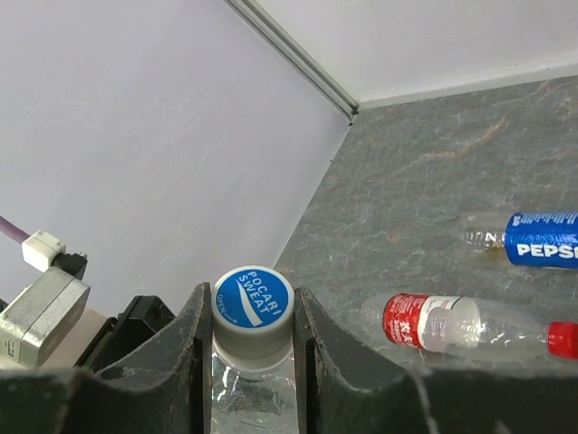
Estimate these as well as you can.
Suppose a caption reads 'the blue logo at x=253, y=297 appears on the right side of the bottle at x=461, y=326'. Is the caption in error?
yes
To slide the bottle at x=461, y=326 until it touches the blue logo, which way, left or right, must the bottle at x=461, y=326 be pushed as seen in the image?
left
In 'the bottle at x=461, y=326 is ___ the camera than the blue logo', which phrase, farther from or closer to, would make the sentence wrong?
closer to
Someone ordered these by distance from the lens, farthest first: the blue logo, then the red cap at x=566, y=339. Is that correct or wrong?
wrong
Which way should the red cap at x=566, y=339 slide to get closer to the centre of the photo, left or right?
left
